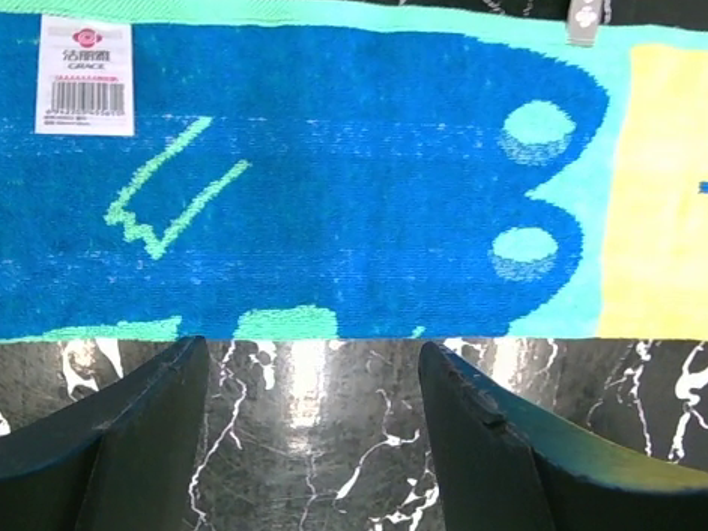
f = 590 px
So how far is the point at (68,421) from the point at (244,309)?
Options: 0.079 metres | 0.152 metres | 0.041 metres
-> 0.152 metres
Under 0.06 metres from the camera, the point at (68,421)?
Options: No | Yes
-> No
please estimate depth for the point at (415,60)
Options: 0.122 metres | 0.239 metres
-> 0.239 metres
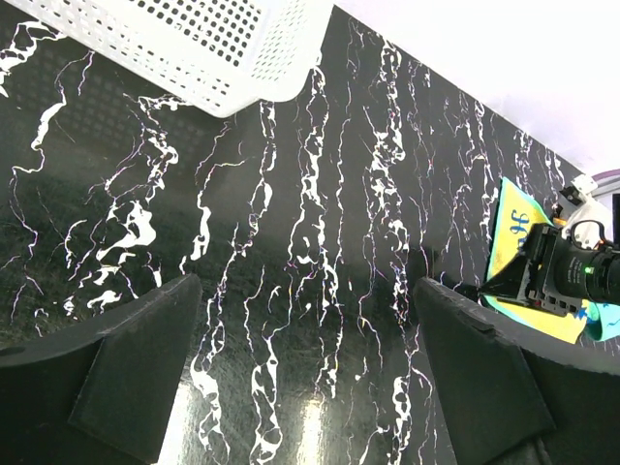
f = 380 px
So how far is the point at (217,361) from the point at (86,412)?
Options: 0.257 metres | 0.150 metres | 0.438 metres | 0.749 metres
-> 0.257 metres
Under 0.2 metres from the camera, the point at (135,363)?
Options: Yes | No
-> Yes
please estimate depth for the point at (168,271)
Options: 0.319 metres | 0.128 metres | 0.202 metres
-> 0.319 metres
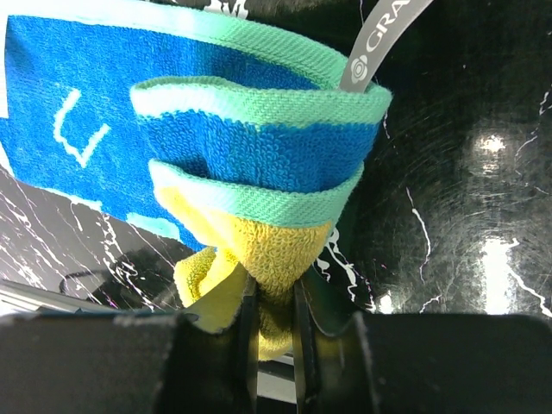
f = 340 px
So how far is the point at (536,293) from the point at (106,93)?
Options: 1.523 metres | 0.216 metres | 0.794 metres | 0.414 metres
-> 0.216 metres
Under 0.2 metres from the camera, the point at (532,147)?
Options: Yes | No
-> Yes
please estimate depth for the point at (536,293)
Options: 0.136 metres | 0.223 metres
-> 0.136 metres
